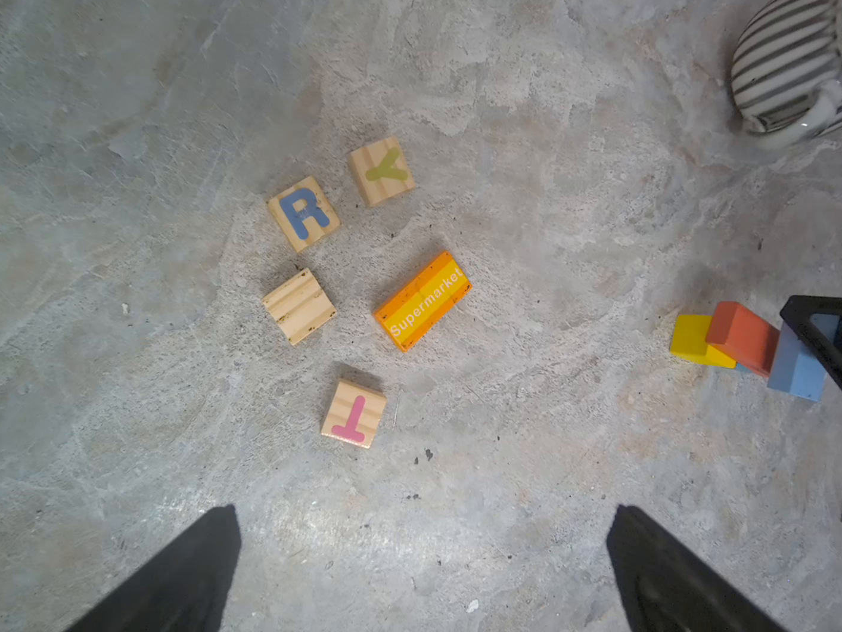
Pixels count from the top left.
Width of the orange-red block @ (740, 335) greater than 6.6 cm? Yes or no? No.
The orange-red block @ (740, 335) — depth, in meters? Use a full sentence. From the viewpoint of this photo, the orange-red block @ (740, 335) is 0.272 m away.
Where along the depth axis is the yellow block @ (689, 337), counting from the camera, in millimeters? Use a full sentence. The camera is separated from the yellow block @ (689, 337) by 300 mm.
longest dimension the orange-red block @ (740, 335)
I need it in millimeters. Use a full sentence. The length of the orange-red block @ (740, 335) is about 51 mm.
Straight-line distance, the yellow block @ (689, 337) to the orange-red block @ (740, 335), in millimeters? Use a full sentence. The segment joining the yellow block @ (689, 337) and the orange-red block @ (740, 335) has a length of 32 mm.
